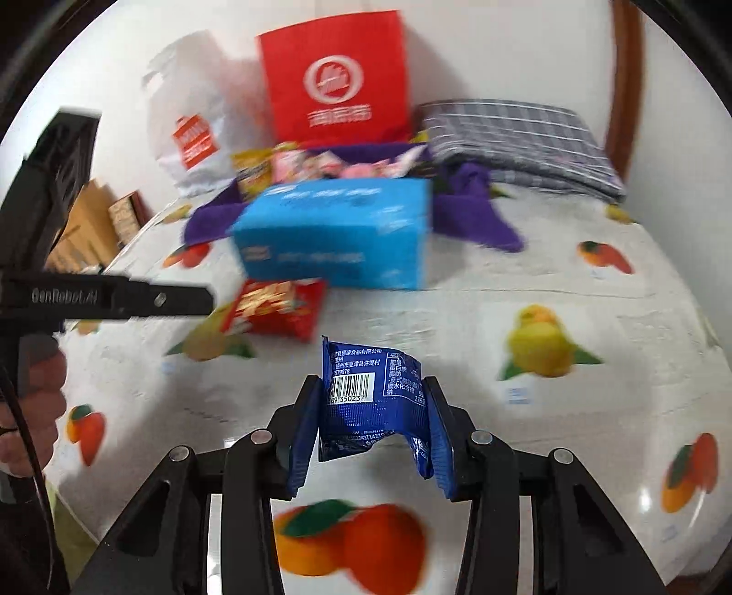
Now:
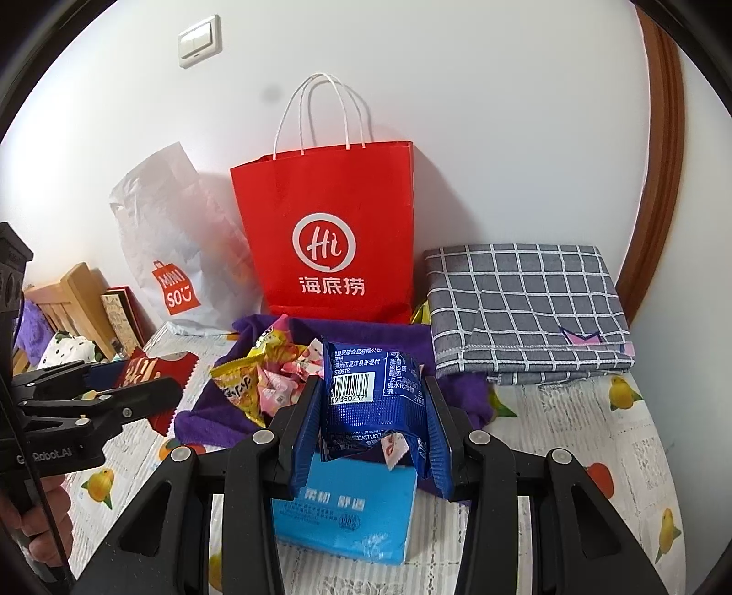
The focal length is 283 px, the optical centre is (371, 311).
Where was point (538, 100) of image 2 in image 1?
out of view
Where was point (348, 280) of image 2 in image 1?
[355, 107]
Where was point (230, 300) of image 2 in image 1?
[247, 140]
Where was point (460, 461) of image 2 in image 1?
on the gripper
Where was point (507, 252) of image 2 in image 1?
[492, 104]
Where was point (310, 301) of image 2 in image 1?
[319, 134]
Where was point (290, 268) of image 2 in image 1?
[303, 106]
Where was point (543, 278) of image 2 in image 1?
[526, 123]
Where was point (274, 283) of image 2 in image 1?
[288, 122]
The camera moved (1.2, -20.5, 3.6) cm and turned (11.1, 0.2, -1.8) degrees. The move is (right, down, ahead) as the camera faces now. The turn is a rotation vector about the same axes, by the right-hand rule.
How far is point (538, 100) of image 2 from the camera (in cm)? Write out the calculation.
Same point in image 1: out of view, so can't triangulate
Estimated depth: about 27.5 cm
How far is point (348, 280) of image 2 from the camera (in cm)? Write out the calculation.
Same point in image 1: (355, 107)
Lens distortion: too large to triangulate
Estimated depth: about 38.3 cm
